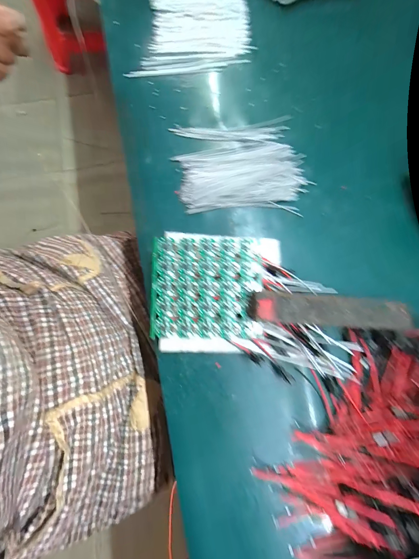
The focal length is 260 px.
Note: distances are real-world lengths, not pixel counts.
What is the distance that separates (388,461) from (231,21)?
0.612 metres

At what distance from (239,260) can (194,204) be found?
0.101 metres

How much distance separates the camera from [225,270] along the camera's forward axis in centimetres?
28.7

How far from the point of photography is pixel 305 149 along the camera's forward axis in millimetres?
357

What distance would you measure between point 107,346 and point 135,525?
1.070m

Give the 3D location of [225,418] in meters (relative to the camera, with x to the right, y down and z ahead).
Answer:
(0.017, 0.146, 0.289)

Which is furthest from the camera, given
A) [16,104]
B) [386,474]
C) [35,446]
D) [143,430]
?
[16,104]

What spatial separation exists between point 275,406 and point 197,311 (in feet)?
0.432

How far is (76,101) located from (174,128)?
1.130 meters

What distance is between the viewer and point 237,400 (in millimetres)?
293

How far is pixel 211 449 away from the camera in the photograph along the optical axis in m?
0.282

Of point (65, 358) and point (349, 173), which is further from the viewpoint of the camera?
point (349, 173)

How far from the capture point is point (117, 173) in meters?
1.061

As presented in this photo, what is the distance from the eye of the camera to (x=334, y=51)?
45.4cm

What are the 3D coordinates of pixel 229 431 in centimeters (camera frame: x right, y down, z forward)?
(2.0, 15.6, 28.6)

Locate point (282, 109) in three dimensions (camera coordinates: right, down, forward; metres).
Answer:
(0.107, -0.250, 0.362)

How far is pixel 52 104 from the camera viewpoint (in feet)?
3.661

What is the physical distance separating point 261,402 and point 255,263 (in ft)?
0.489

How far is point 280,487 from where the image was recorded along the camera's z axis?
0.931 feet

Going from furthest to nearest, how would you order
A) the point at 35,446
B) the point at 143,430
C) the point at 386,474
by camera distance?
the point at 143,430 > the point at 386,474 > the point at 35,446

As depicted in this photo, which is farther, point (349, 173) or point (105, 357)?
point (349, 173)

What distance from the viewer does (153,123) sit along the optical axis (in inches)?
14.05

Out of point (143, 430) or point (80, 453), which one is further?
point (143, 430)
